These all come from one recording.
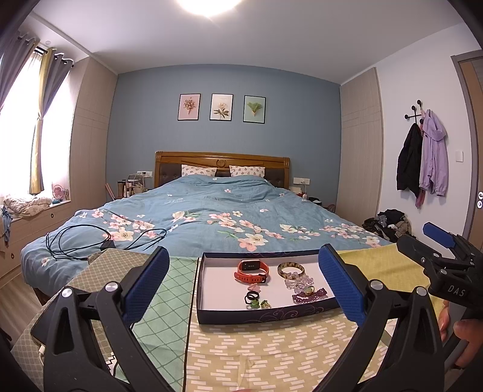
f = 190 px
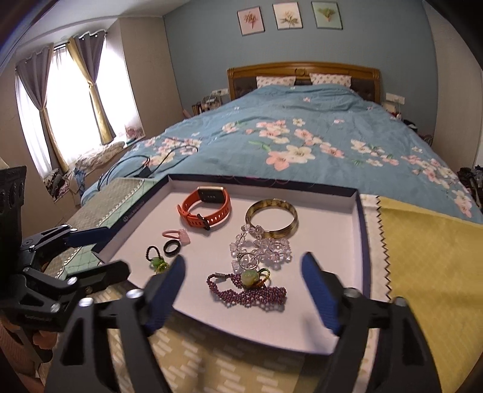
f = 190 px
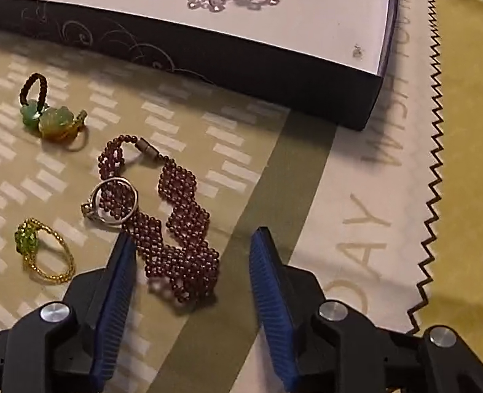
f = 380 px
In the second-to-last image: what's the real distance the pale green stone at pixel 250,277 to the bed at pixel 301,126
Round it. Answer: ~0.7 meters
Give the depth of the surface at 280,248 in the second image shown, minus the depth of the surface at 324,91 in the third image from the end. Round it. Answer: -2.2 meters
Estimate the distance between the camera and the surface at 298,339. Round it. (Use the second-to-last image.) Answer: ~0.1 meters
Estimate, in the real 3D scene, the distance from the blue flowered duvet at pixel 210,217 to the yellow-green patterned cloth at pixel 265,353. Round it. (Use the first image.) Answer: ~0.7 meters
